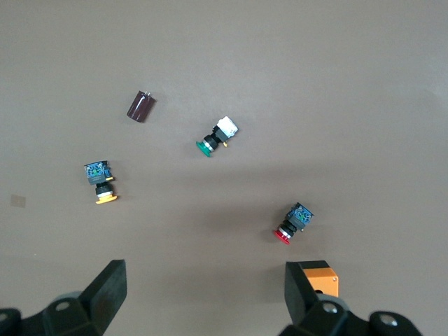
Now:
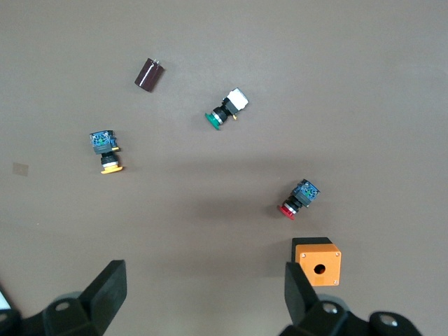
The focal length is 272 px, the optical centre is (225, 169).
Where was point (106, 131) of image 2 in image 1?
[100, 162]
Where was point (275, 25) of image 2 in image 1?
[261, 54]
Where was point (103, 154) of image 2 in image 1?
[97, 184]
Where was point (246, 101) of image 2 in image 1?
[236, 129]
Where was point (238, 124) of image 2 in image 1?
[229, 151]
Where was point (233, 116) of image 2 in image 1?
[223, 143]
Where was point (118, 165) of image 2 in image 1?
[113, 195]
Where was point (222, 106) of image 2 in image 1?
[213, 134]
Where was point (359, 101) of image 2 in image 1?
[348, 123]
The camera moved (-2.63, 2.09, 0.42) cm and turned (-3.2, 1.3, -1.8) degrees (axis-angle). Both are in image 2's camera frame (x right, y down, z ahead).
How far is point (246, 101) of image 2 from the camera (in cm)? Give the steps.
Same point in image 1: (236, 129)
Lens distortion: small
Without the rotation = (236, 129) rotated by (3.2, -1.3, 1.8) degrees = (231, 114)
Parallax in x = 231 − 246 = -15 px
Pixels from centre = 231 − 225 = 6 px
Depth = (focal length × move right − pixels from centre × move ahead) ÷ parallax = (272 × (-2.63) − 6 × 0.42) ÷ (-15) = (-715.36 − 2.52) ÷ (-15) = -717.88 ÷ (-15) = 47.9 cm
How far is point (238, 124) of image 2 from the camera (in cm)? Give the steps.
Same point in image 1: (229, 151)
Lens distortion: small
Without the rotation = (229, 151) rotated by (3.2, -1.3, 1.8) degrees = (224, 136)
Parallax in x = 224 − 238 = -14 px
Pixels from centre = 224 − 225 = -1 px
Depth = (focal length × move right − pixels from centre × move ahead) ÷ parallax = (272 × (-2.63) − (-1) × 0.42) ÷ (-14) = (-715.36 − (-0.42)) ÷ (-14) = -714.94 ÷ (-14) = 51.1 cm
